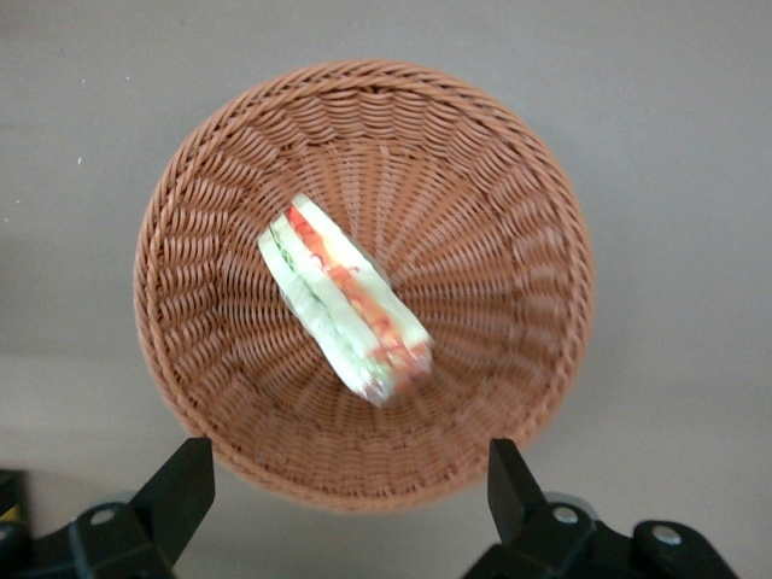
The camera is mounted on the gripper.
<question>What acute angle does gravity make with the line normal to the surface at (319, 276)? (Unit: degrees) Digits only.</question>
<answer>45</answer>
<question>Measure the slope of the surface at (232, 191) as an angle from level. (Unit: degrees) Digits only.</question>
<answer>60</answer>
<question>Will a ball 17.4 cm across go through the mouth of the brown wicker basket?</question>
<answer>yes</answer>
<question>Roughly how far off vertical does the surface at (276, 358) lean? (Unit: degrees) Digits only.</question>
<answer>82</answer>
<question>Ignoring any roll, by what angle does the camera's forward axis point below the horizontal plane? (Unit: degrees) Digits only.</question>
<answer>81</answer>
